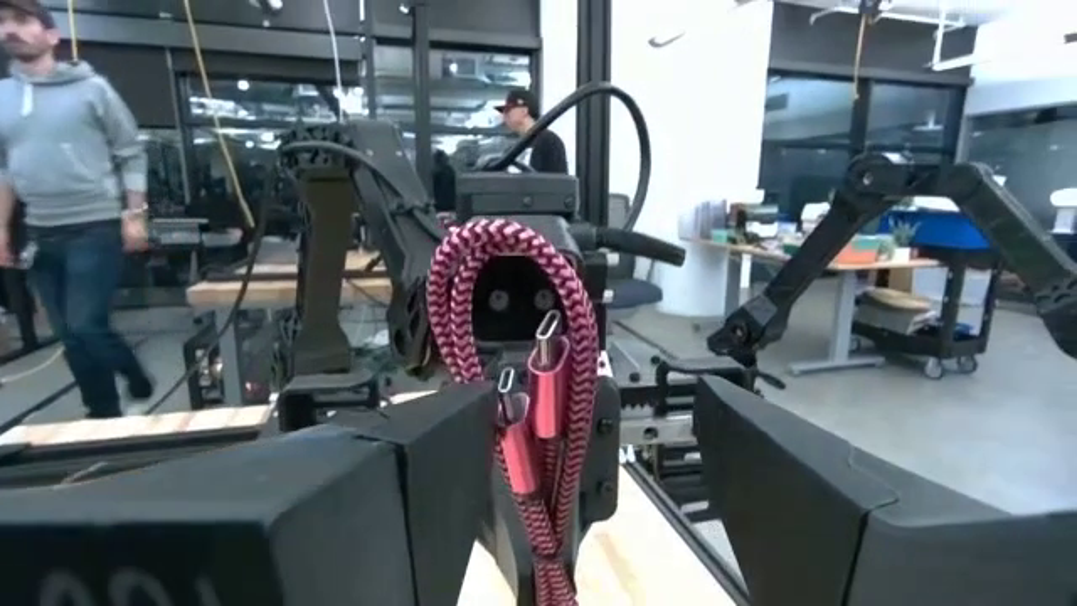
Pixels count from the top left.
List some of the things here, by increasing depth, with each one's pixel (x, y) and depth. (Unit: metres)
blue plastic bin: [936, 229], 3.176 m
black utility cart: [943, 349], 3.439 m
cardboard box: [899, 280], 3.766 m

